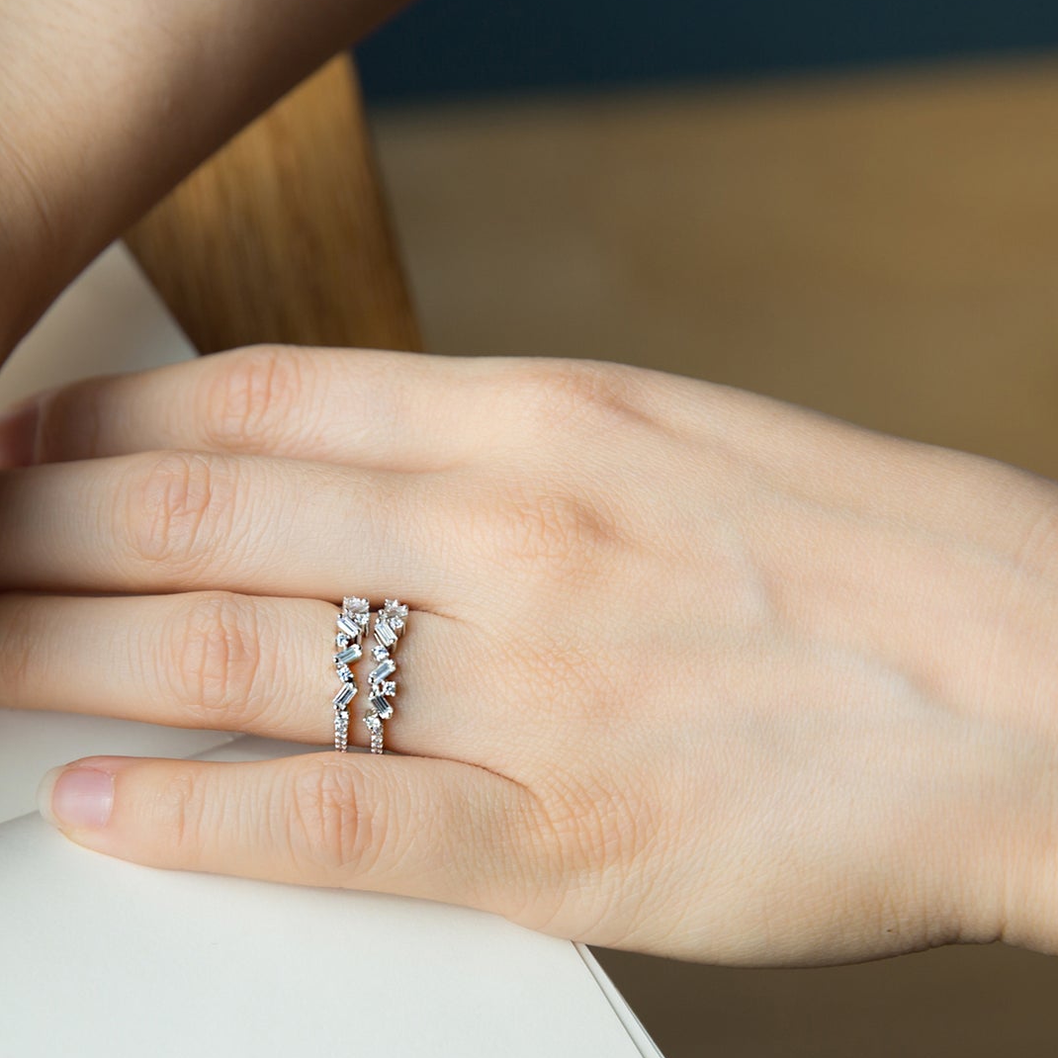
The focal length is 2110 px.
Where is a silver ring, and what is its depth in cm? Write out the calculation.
Pixel: (383, 671)
Opposite edges: (373, 752), (393, 599)
Apparent span = √((393 − 373)² + (752 − 599)²) = 154 px
True span ≈ 2.0 cm
Distance from the camera = focal length × true span ÷ apparent span = 2110 × 2.0 ÷ 154 = 27.4 cm
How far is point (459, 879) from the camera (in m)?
0.261
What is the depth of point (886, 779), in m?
0.268
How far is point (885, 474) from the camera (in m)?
0.284
